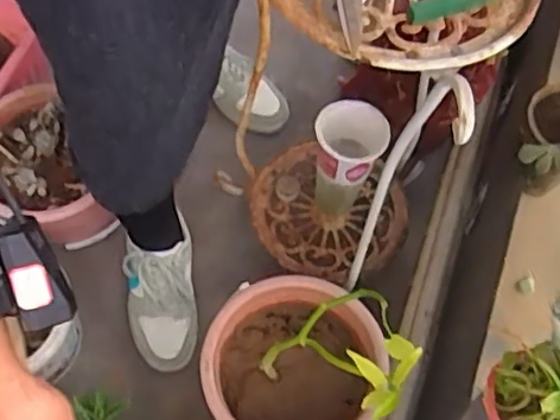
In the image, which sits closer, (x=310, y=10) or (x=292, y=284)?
(x=310, y=10)

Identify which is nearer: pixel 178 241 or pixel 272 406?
pixel 272 406

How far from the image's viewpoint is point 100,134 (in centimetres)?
66.3

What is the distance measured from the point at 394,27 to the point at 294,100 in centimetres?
62.3

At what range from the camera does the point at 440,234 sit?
1.019 metres

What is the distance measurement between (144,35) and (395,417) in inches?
23.25

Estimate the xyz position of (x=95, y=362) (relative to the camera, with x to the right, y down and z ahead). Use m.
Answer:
(-0.261, 0.216, 0.948)

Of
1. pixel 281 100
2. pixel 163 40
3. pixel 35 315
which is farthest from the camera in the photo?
pixel 281 100

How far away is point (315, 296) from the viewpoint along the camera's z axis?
2.645 ft

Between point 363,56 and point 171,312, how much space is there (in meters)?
0.551

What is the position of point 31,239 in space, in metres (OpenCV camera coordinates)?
(-0.152, 0.018, 0.414)

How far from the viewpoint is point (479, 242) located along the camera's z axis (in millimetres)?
976

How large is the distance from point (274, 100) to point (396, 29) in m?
0.586

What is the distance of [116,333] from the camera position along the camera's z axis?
3.174ft

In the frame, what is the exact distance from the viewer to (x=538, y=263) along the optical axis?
2.548 ft

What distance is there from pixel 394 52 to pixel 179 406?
2.010ft

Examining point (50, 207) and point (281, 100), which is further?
point (281, 100)

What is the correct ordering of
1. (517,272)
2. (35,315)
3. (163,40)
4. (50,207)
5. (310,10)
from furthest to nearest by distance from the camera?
1. (50,207)
2. (517,272)
3. (163,40)
4. (310,10)
5. (35,315)

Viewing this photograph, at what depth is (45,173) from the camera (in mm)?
939

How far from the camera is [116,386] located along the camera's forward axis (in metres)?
0.940

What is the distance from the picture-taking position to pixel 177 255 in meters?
0.941

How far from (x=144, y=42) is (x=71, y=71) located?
0.251 feet

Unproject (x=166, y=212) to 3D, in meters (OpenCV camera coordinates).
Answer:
(-0.157, 0.005, 0.939)
